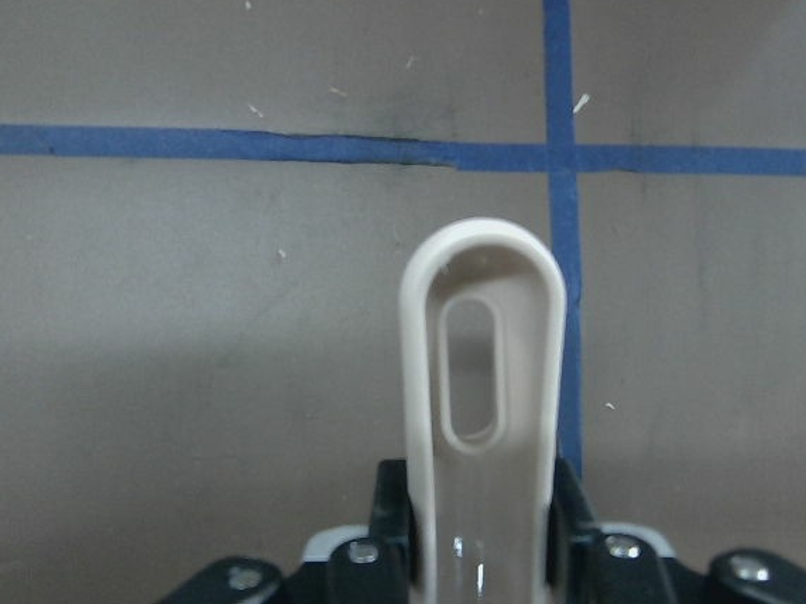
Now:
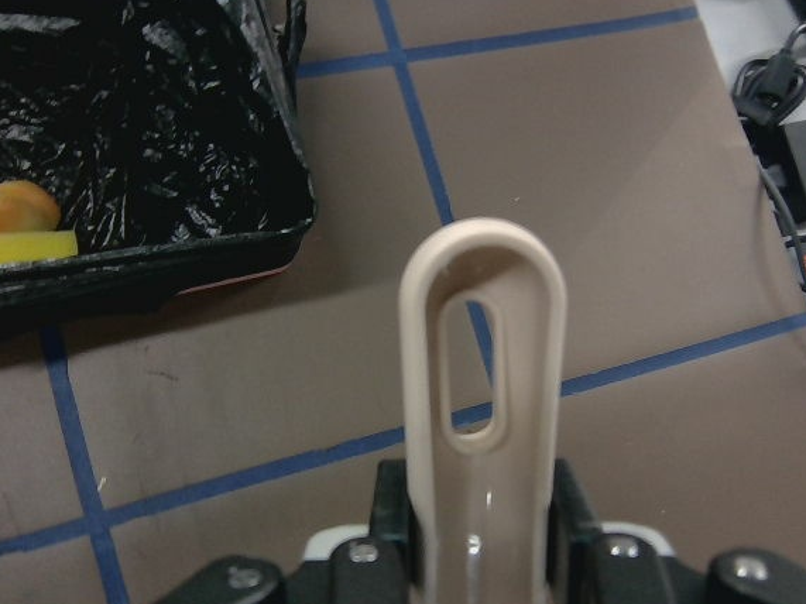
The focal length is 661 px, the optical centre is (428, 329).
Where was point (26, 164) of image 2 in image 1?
out of view
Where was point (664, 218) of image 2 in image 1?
out of view
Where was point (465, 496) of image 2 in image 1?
moved
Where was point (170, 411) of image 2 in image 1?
[694, 28]
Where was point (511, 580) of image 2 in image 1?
moved
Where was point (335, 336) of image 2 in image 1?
out of view
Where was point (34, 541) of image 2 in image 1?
[475, 154]
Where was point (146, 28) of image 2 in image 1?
out of view
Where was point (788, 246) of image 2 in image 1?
out of view
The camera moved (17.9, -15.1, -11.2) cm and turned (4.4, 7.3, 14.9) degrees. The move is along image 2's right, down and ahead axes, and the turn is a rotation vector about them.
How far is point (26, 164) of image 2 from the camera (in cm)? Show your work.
Same point in image 1: out of view, so can't triangulate
Depth by eye ≈ 36.9 cm
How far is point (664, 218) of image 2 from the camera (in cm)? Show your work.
Same point in image 1: out of view, so can't triangulate
Depth by eye ≈ 44.6 cm
